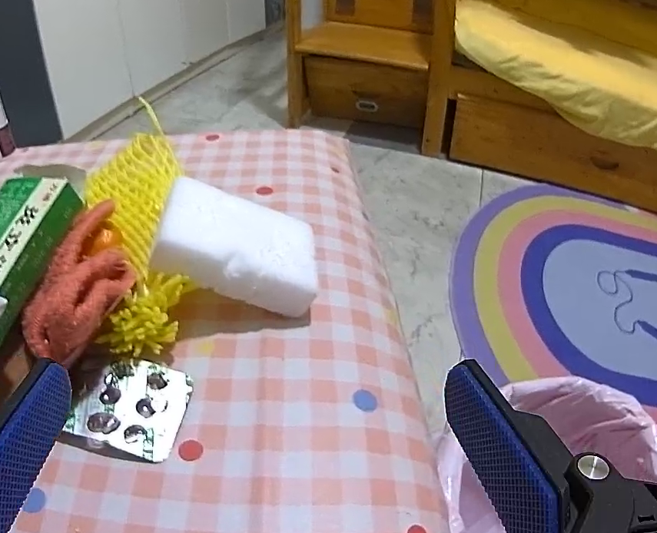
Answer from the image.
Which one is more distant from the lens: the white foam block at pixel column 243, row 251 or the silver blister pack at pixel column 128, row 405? white foam block
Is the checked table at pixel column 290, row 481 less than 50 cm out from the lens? yes
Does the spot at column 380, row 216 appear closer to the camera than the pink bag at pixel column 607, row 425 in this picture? no
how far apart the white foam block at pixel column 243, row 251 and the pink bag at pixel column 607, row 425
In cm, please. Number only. 42
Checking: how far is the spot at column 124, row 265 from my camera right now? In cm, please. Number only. 25
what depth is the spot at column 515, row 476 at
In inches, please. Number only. 3
